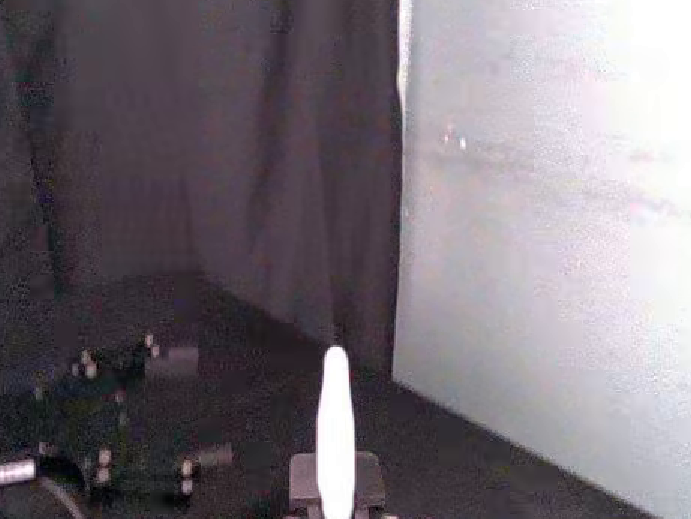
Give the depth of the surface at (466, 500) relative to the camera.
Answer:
about 441 millimetres
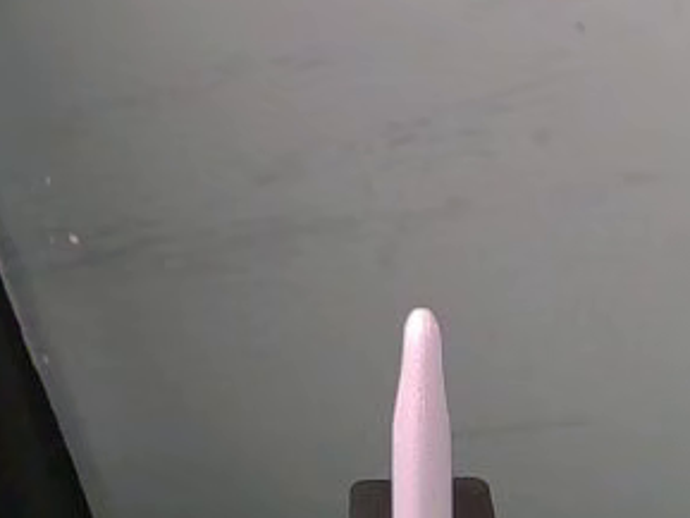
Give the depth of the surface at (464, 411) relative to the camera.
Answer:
about 795 millimetres
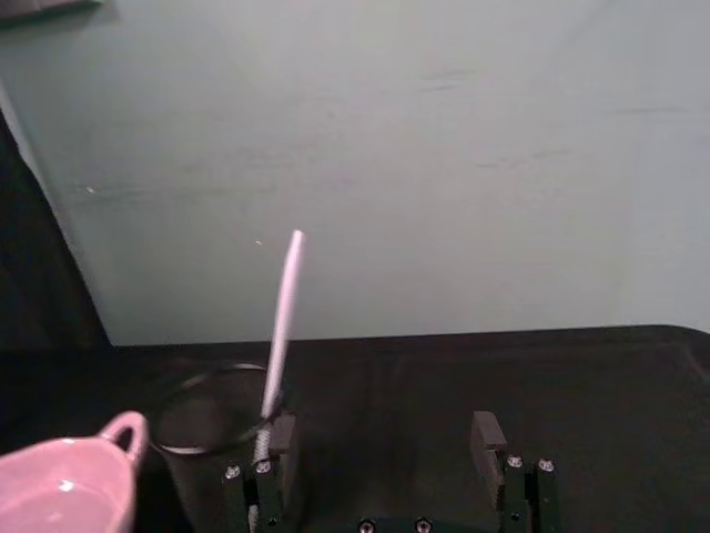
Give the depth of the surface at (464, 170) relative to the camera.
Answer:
about 737 millimetres
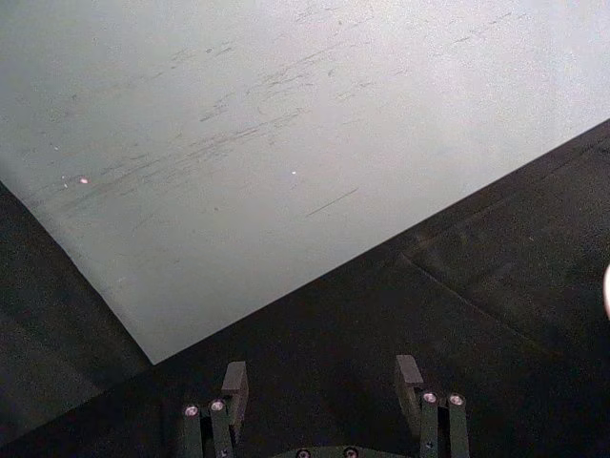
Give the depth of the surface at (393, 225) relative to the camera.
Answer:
about 832 millimetres
